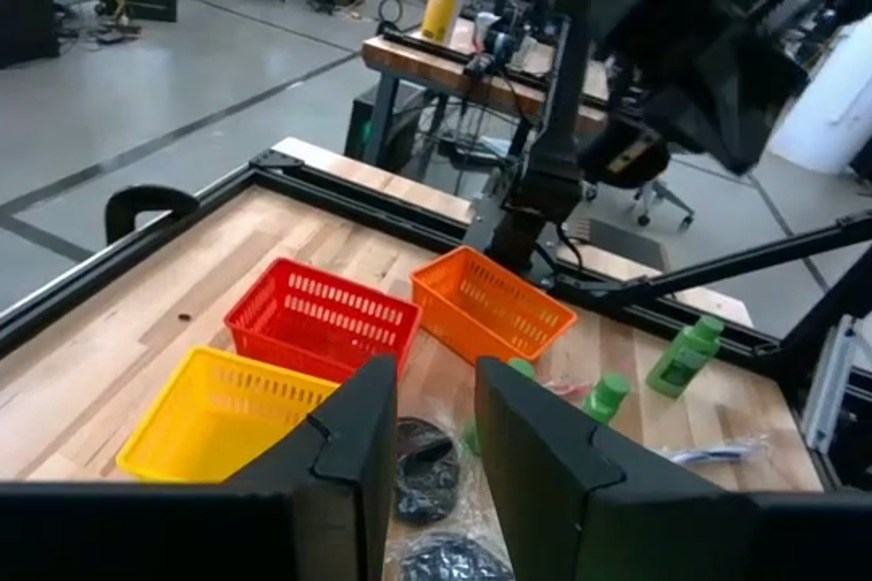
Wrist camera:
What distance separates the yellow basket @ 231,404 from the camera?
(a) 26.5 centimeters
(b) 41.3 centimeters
(b) 41.3 centimeters
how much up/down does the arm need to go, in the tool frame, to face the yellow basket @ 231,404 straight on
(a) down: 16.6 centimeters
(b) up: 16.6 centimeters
(a) down: 16.6 centimeters
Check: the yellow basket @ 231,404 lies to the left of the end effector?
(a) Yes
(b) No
(a) Yes
